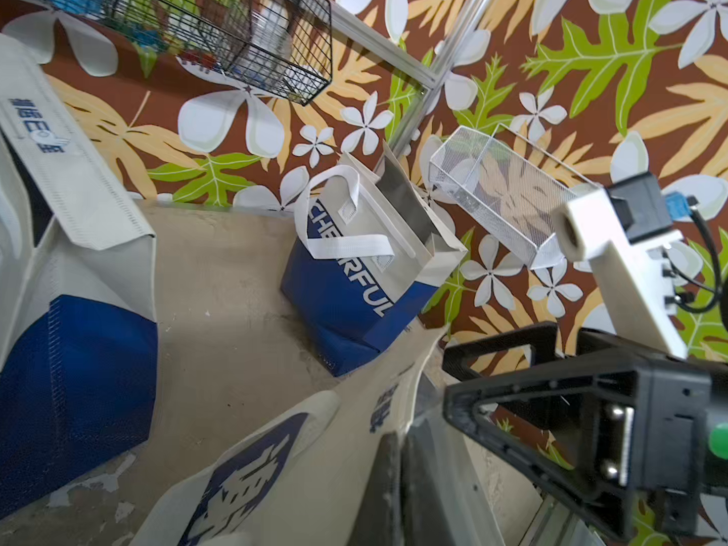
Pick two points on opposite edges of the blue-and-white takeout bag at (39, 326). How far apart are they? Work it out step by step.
Actual size ~ 30.9 cm
Edges: (39, 67), (39, 497)
Apparent size = 497 - 67 = 430 px
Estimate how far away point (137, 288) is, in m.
0.22
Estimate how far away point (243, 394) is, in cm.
43.7
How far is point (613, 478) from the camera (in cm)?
13.3
